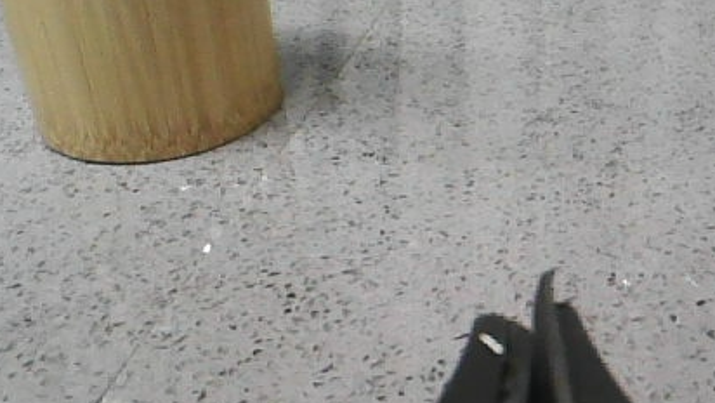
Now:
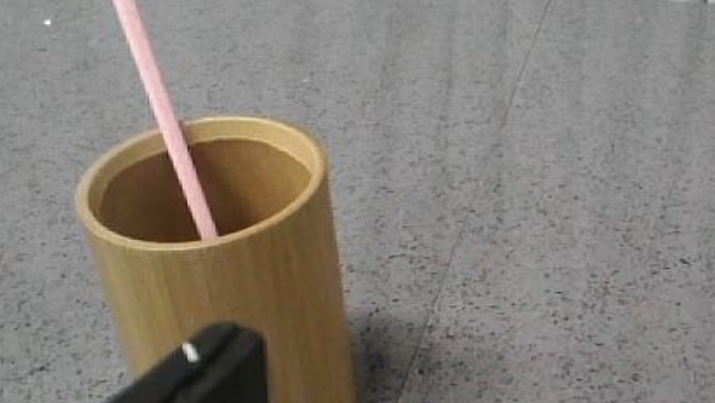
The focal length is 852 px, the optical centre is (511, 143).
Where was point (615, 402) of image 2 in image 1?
[580, 85]
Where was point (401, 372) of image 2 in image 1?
[334, 67]
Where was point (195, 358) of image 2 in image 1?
on the gripper
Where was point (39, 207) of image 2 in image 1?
out of view
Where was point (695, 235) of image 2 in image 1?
out of view
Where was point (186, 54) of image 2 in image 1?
out of view
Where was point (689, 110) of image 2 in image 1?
out of view
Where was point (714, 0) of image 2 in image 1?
out of view
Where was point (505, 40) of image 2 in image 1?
out of view
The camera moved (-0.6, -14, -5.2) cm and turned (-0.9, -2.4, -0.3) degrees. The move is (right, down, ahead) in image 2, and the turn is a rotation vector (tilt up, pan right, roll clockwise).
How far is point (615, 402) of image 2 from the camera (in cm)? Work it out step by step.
Same point in image 1: (580, 85)
Lens distortion: small
With the camera's turn undone = (580, 85) rotated by (0.9, 2.4, 0.3) degrees = (617, 72)
Disparity in y = 72 - 402 = -330 px
Pixels from centre = 72 - 143 = -71 px
Depth = (focal length * move down - pixels from centre * move ahead) / disparity = (852 * (-14) - (-71) * (-5.2)) / (-330) = (-11928 - 369.2) / (-330) = -12297.2 / (-330) = 37.3 cm
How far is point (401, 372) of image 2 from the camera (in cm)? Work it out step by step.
Same point in image 1: (334, 67)
Lens distortion: small
With the camera's turn undone = (334, 67) rotated by (0.9, 2.4, 0.3) degrees = (371, 53)
Disparity in y = 53 - 372 = -319 px
Pixels from centre = 53 - 143 = -90 px
Depth = (focal length * move down - pixels from centre * move ahead) / disparity = (852 * (-14) - (-90) * (-5.2)) / (-319) = (-11928 - 468) / (-319) = -12396 / (-319) = 38.9 cm
